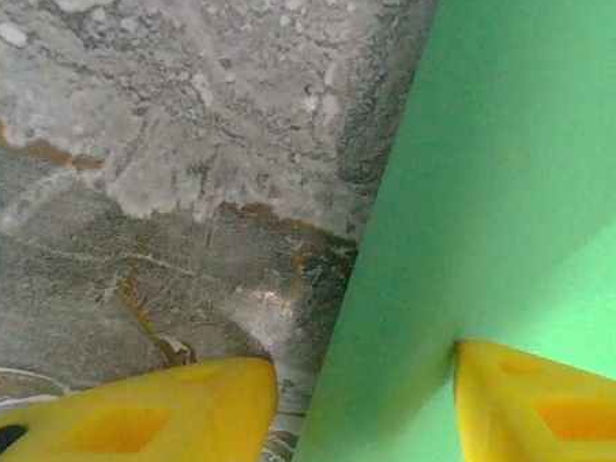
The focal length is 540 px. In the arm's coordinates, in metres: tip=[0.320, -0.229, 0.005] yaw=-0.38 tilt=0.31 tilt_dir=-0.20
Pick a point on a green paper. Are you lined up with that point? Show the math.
Green paper: at (574, 192)
Where the gripper would land: (348, 370)
Error right in the image ~ 0.039 m
Error up in the image ~ 0.031 m
Image right, in the arm's axes = (cos(yaw), sin(yaw)) = (cos(-0.38), sin(-0.38)) = (0.929, -0.371)
Image up, in the arm's axes = (-sin(yaw), cos(yaw)) = (0.371, 0.929)
Move = error right * image right + error up * image up = 0.039 * (0.929, -0.371) + 0.031 * (0.371, 0.929) = (0.048, 0.014) m
Target = tip + move = (0.320, -0.229) + (0.048, 0.014) = (0.368, -0.215) m
Length of the move = sqrt(0.048**2 + 0.014**2) = 0.050 m
Lined up (within 0.02 m)? 0.050 >= 0.02, so no
